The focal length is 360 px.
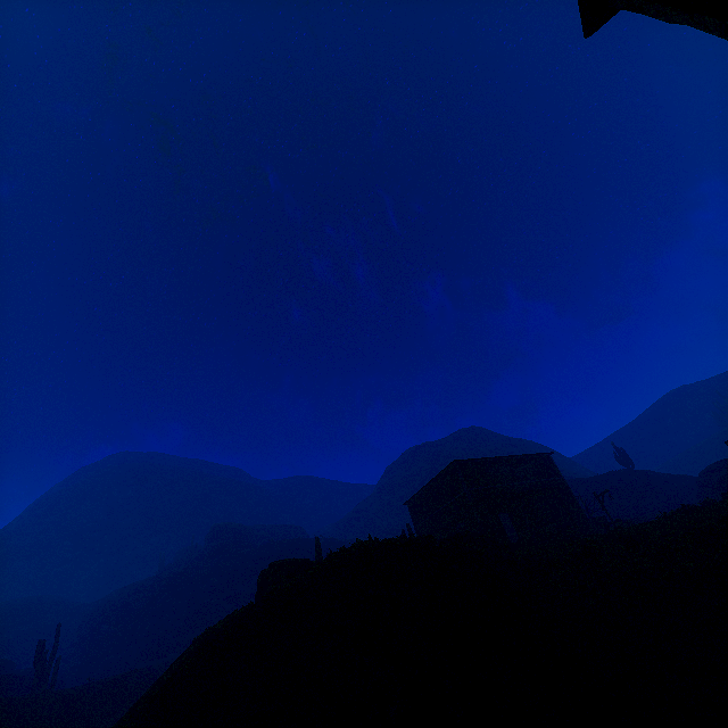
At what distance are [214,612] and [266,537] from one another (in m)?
18.1

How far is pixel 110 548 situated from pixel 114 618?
35322mm

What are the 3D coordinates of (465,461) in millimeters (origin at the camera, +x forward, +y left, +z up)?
(26969, -7543, -7206)

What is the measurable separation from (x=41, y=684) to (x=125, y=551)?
49429mm

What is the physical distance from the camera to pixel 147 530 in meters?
77.8

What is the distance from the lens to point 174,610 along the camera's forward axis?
4297 cm

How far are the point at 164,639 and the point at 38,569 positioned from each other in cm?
4993

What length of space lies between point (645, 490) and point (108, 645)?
63448 mm

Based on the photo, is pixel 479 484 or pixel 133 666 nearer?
pixel 479 484

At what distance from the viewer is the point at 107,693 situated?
27750mm

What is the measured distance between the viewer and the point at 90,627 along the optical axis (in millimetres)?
45938

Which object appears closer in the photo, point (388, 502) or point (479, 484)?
point (479, 484)

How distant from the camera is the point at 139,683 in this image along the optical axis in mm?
29844

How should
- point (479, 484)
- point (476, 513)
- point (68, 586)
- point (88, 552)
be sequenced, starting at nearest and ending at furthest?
point (476, 513)
point (479, 484)
point (68, 586)
point (88, 552)

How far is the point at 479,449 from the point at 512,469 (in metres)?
42.2

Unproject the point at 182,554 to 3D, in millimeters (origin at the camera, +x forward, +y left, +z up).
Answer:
(60344, 30078, -31586)

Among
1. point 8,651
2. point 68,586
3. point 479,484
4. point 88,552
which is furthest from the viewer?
point 88,552

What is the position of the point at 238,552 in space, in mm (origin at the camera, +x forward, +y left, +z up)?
(51594, 17816, -26684)

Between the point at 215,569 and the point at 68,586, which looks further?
the point at 68,586

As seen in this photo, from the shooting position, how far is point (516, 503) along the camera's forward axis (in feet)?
85.9

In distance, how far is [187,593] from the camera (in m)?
44.8

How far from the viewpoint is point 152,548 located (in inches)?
2872

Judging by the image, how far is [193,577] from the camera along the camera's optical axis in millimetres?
47094
